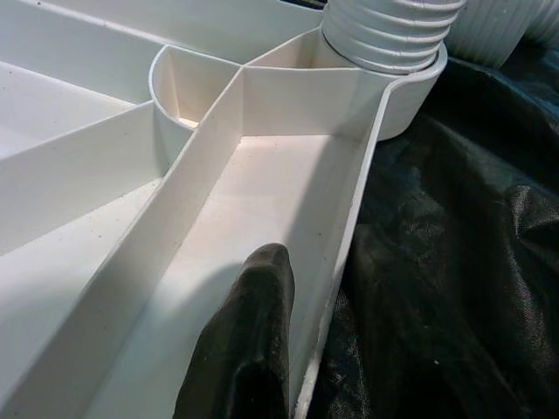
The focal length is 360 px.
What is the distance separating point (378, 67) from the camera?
0.158 m

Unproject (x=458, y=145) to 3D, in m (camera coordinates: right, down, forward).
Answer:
(0.086, -0.031, 0.172)

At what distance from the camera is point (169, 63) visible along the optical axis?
16.6 cm

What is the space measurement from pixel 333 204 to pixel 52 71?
0.568 feet

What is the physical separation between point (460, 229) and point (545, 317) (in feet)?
0.144

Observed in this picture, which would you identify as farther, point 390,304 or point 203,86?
point 203,86

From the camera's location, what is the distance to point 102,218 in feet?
0.470

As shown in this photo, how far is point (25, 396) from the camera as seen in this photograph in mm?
75

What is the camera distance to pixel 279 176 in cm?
16.3

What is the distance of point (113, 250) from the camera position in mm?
99

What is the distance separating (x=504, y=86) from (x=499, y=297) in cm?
13.2

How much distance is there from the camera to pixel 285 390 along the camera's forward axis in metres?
0.063

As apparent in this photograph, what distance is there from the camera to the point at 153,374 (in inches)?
4.18

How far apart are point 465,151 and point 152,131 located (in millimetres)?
146

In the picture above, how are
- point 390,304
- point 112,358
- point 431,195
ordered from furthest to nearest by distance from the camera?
point 431,195 > point 112,358 > point 390,304

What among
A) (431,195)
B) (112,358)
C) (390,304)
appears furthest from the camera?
(431,195)

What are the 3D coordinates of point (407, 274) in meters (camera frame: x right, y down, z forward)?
(0.025, 0.013, 0.070)

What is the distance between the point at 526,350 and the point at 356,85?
124mm

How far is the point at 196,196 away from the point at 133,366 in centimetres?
6.4

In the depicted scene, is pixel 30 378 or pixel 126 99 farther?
pixel 126 99

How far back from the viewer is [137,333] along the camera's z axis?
113mm

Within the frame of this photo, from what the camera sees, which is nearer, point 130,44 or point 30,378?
point 30,378

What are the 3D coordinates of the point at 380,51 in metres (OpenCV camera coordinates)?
(0.043, -0.070, 0.154)
